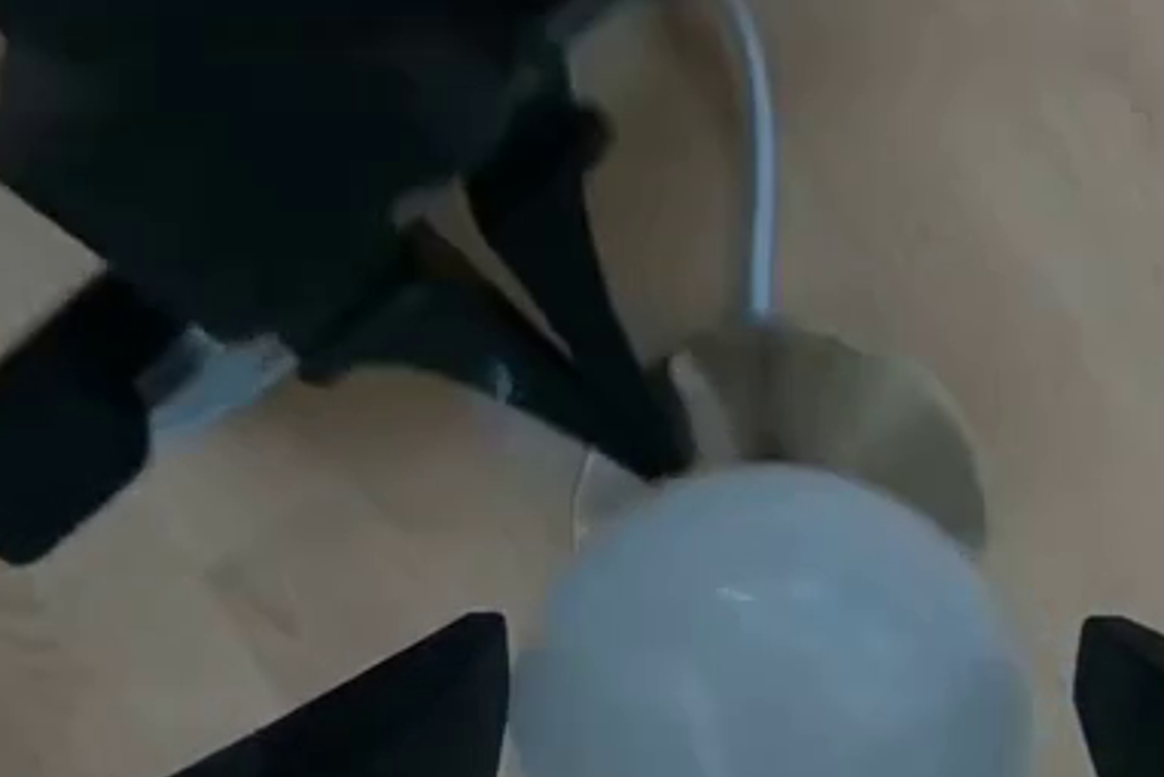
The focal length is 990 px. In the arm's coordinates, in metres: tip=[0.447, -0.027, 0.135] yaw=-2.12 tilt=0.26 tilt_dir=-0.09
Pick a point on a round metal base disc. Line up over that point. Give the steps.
Round metal base disc: at (796, 400)
Spot straight below the gripper: (804, 479)
Gap right in the image ≈ -0.002 m
Gap up in the image ≈ 0.019 m
Image right, in the arm's axes = (cos(yaw), sin(yaw)) = (cos(-2.12), sin(-2.12)) = (-0.522, -0.853)
Image up, in the arm's axes = (-sin(yaw), cos(yaw)) = (0.853, -0.522)
Move = gap right · image right + gap up · image up = -0.002 · (-0.522, -0.853) + 0.019 · (0.853, -0.522) = (0.017, -0.008) m
Goal = tip + move = (0.447, -0.027) + (0.017, -0.008) = (0.464, -0.035) m
Distance to move = √(0.017² + (-0.008)²) = 0.019 m
Lined up to begin with (within 0.02 m)? 0.019 < 0.02, so yes
